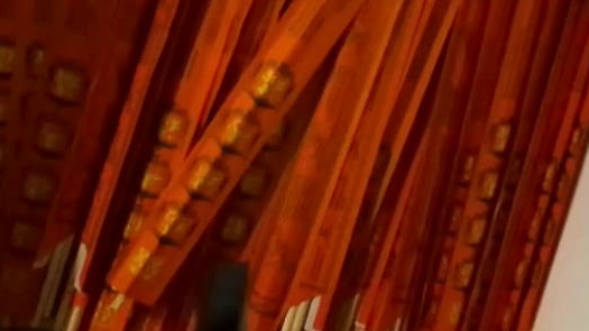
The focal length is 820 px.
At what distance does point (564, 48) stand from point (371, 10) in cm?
9.9

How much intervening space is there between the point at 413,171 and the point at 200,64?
11.4cm

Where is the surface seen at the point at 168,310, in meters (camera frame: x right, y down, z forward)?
(-0.064, 0.074, 0.414)

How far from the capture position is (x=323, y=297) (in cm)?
40.9

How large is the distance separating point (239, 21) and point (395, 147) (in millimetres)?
94

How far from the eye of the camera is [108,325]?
0.409 m

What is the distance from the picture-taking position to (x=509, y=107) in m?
0.399

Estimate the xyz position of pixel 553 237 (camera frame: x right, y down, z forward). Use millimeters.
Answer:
(128, 36, 408)

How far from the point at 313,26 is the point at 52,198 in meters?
0.152

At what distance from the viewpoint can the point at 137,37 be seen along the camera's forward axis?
381mm

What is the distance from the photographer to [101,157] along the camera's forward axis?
0.395 meters

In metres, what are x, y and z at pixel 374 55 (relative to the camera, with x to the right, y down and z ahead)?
(0.036, -0.050, 0.378)

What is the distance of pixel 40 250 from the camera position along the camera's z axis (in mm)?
405

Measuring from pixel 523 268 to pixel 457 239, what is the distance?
0.037 metres

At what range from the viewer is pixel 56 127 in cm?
39.4

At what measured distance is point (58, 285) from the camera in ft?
1.349

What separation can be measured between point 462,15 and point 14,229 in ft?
0.787

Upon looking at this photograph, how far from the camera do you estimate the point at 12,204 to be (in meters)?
0.407
